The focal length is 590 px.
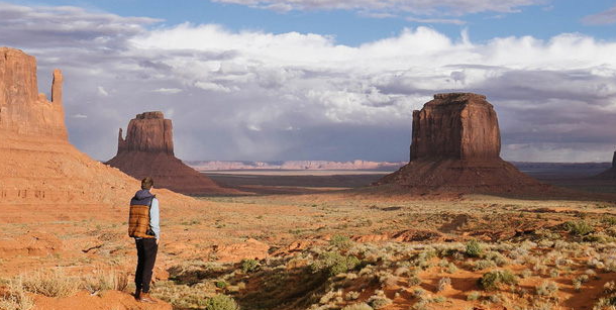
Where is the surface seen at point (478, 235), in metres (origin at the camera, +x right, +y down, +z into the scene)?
(12.82, 6.08, 42.97)

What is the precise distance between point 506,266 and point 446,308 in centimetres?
518

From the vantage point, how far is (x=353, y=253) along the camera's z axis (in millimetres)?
27693

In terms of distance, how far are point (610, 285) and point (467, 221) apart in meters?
44.0

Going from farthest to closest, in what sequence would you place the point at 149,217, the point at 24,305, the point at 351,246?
the point at 351,246, the point at 149,217, the point at 24,305

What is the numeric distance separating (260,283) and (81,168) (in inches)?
2455

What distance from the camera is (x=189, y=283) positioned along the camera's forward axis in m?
28.9

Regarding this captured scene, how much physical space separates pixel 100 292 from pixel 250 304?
14.6 meters

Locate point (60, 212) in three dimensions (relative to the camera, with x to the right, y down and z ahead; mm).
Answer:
(-26713, 6270, 69262)

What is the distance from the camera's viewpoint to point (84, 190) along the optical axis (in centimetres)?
7712

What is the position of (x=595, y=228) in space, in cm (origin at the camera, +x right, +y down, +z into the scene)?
(1744, 452, 3386)

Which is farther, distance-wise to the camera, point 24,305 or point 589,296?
point 589,296

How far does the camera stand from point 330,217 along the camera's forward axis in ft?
244

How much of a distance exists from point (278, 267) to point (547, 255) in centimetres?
1284

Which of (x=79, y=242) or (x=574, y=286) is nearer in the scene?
(x=574, y=286)

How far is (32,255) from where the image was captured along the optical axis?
123 feet

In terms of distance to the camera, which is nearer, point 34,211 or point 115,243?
point 115,243

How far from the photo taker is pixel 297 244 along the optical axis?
4301cm

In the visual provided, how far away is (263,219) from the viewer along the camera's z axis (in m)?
71.6

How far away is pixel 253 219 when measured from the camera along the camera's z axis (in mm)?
71921

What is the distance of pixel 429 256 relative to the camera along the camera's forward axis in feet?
74.4

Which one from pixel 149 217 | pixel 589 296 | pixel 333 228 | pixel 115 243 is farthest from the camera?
pixel 333 228

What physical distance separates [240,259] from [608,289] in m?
24.7
